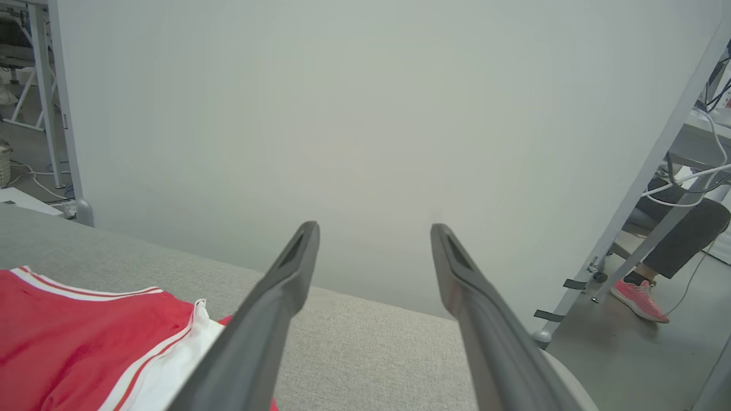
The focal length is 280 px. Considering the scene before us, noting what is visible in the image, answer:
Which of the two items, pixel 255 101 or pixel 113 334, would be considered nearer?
pixel 113 334

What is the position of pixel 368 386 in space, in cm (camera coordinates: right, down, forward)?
(0.5, 19.0, 28.9)

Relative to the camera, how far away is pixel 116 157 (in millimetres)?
636

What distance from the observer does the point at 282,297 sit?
7.9 cm

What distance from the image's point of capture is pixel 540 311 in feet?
2.02

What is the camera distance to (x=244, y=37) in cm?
49.9

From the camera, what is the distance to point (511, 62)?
0.45 metres

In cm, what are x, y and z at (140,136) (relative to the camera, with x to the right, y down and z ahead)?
(-49.0, -15.0, 60.4)

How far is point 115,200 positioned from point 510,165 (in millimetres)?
904

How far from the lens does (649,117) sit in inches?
17.61

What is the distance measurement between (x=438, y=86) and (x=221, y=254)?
2.006ft

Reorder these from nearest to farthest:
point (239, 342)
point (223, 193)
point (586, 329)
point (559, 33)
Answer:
point (239, 342) < point (559, 33) < point (223, 193) < point (586, 329)

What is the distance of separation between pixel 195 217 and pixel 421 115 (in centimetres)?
56.0

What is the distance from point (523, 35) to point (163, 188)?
78.2 centimetres

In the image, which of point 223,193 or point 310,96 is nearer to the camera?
point 310,96

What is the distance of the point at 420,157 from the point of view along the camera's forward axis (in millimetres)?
529

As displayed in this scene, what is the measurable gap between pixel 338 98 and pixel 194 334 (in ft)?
1.38

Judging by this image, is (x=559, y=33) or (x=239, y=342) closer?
(x=239, y=342)

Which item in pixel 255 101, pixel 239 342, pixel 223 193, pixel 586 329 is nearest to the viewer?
pixel 239 342

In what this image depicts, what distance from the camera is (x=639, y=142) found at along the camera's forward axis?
464 mm

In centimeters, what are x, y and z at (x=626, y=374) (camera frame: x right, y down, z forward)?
(101.6, 66.1, 102.7)

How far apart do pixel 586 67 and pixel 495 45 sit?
5.88 inches

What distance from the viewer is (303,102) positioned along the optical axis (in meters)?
0.53
